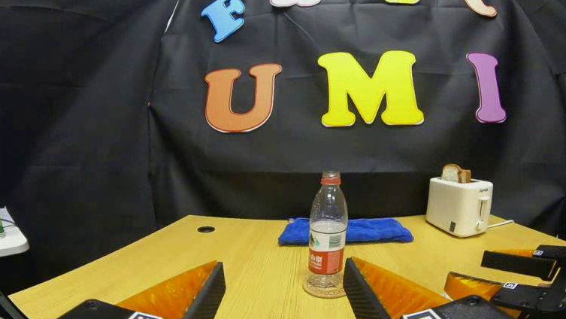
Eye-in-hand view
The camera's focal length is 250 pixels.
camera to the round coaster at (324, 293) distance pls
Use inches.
about 12 in
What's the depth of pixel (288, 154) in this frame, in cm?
about 76 cm
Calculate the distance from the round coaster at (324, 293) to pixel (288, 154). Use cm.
about 51 cm
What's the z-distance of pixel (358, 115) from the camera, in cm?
about 72 cm
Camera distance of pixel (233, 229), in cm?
about 67 cm
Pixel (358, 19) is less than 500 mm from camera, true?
no
